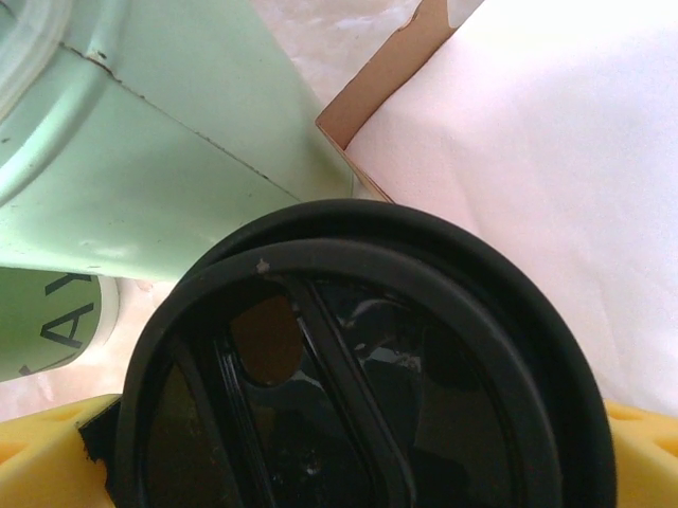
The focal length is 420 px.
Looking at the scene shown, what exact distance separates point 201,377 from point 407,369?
1.36 inches

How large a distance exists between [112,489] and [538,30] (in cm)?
18.6

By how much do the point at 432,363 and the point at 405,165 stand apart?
0.354ft

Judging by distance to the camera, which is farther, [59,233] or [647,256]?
[647,256]

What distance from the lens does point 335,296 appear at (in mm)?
66

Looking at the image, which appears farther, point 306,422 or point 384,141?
point 384,141

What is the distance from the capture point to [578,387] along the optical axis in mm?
62

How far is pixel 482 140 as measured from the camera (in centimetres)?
15.0

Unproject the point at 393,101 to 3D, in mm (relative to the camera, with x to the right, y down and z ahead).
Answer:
(21, -61, 161)

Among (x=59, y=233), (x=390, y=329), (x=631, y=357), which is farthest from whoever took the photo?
(x=631, y=357)

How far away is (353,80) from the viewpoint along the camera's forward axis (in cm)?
13.9

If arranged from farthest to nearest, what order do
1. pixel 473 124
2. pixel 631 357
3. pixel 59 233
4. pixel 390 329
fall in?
pixel 473 124
pixel 631 357
pixel 59 233
pixel 390 329

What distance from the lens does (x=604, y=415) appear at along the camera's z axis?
0.061 metres

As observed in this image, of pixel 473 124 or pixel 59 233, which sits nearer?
pixel 59 233

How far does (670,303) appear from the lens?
12.8 cm

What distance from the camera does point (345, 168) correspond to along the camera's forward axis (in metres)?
0.176

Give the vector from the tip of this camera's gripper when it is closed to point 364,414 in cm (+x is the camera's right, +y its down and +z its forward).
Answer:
(0.3, -1.2, -3.1)

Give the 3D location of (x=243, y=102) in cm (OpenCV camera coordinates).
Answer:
(-2.4, -3.9, 10.2)

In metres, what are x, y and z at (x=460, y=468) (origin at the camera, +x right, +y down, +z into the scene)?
(0.018, 0.031, 0.061)

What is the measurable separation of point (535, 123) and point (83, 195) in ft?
0.460

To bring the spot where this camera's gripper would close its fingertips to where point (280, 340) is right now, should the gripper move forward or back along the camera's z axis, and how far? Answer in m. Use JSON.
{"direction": "back", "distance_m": 0.022}

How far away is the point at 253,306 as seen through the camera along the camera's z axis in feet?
0.240

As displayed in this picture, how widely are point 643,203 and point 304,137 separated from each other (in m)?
0.112

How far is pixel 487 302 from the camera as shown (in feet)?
0.216

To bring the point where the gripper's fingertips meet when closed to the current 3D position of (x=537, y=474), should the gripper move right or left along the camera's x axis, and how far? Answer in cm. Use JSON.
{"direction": "right", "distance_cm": 2.6}

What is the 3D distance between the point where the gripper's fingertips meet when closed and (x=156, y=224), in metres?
0.063

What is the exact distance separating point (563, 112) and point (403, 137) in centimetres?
5.6
